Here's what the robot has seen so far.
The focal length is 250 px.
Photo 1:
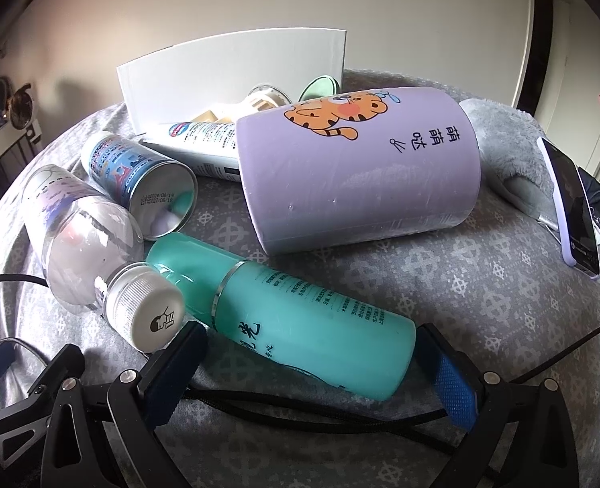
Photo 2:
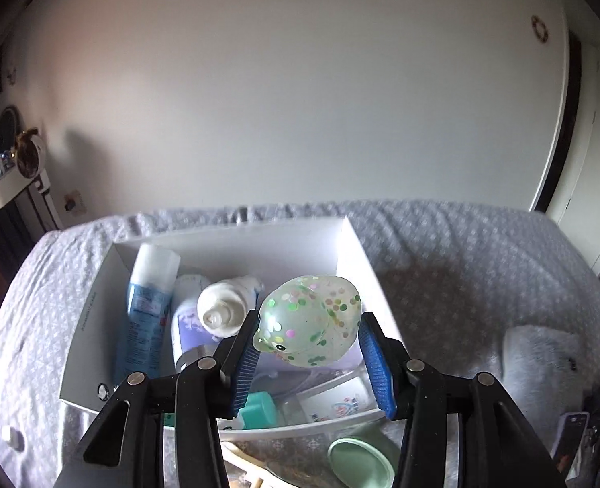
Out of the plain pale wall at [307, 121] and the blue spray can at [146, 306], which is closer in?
Between the plain pale wall at [307, 121] and the blue spray can at [146, 306], the one closer to the camera is the blue spray can.
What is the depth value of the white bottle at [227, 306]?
The z-distance from the camera to the white bottle at [227, 306] is 0.180 m.
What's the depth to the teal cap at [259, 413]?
The distance from the camera to the teal cap at [259, 413] is 0.162 m.
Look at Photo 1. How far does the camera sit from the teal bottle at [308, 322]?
The teal bottle at [308, 322] is at a depth of 0.087 m.
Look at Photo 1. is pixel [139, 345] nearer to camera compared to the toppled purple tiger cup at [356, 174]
yep
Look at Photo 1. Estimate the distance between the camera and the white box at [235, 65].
The camera is separated from the white box at [235, 65] by 0.207 m.
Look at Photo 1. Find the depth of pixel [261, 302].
Judging by eye, pixel [261, 302] is 0.093 m from the camera.
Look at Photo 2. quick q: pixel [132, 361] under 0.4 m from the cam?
yep
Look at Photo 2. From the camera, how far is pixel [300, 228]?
The camera is separated from pixel [300, 228] by 0.275 m.
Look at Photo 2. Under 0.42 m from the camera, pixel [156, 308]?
yep
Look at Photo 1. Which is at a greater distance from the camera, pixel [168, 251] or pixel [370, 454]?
Out of pixel [168, 251] and pixel [370, 454], the one further from the camera is pixel [168, 251].
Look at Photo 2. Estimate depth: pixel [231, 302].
The distance from the camera to pixel [231, 302] is 0.182 m.
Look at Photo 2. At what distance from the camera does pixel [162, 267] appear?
The picture puts pixel [162, 267] at a depth of 0.237 m.
